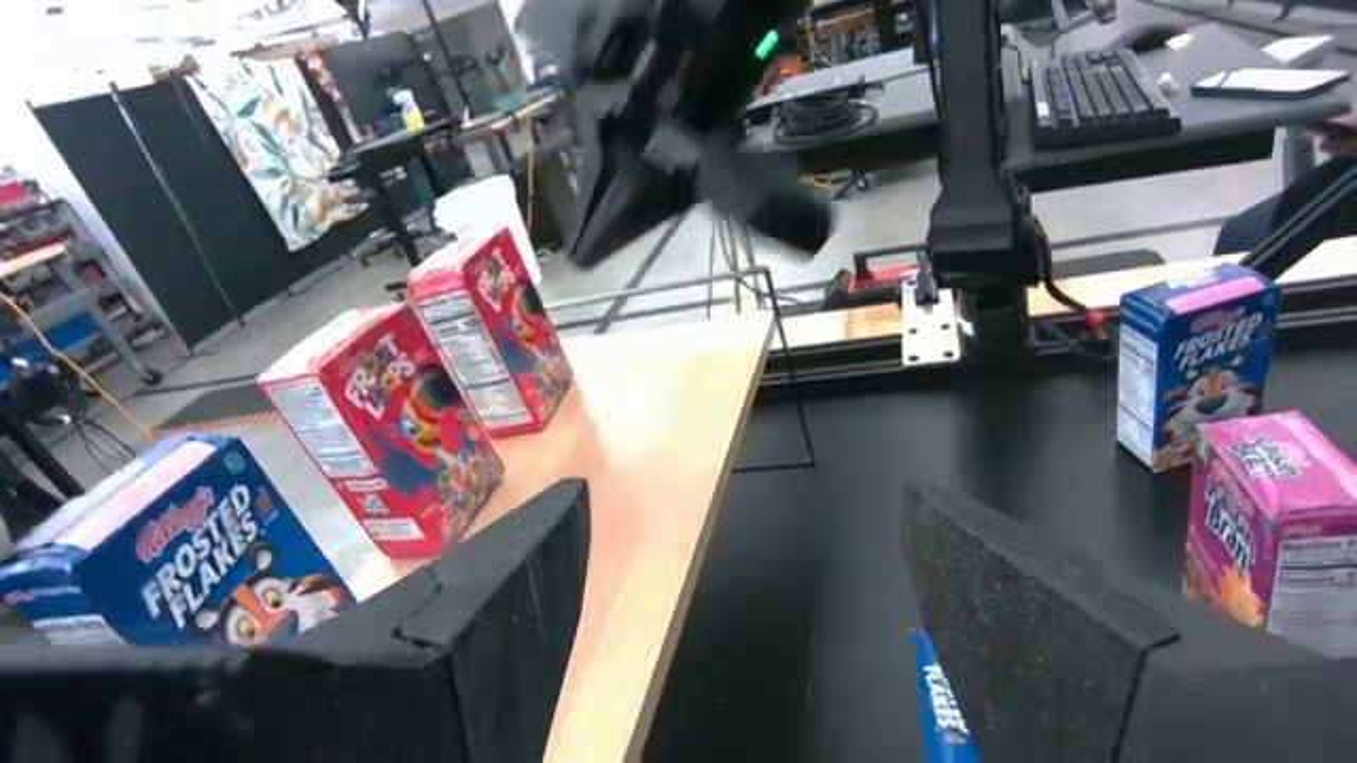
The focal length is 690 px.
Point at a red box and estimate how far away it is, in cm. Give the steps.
Location: (361, 388)
Endpoints: (326, 478), (454, 387)
Apparent size = sqrt((454 - 326)^2 + (478 - 387)^2) = 157 px
Physical size: about 7.9 cm
Distance = focal length * physical size / apparent size = 690 * 7.9 / 157 = 34.7 cm
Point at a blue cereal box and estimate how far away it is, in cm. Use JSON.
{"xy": [1199, 321], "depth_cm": 41.0}
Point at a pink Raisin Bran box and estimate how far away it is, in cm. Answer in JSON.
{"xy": [1269, 573], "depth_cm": 28.5}
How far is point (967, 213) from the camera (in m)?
0.539
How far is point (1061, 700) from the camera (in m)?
0.068
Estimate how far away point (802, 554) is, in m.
0.493
